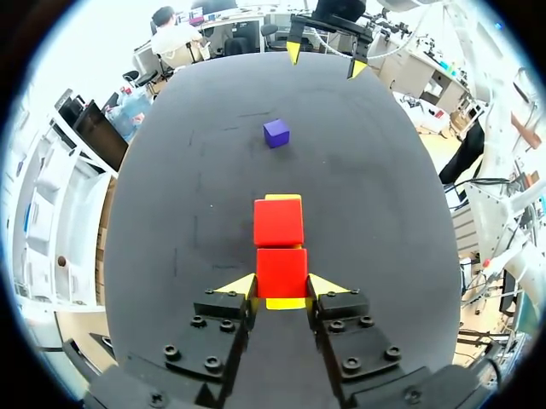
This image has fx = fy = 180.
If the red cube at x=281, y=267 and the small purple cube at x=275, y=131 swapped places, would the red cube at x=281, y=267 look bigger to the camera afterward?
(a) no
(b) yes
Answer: a
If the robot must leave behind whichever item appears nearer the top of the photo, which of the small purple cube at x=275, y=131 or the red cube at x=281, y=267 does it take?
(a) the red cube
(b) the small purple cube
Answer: a
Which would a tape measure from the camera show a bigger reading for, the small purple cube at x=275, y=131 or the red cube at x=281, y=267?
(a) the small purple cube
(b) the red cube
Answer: a
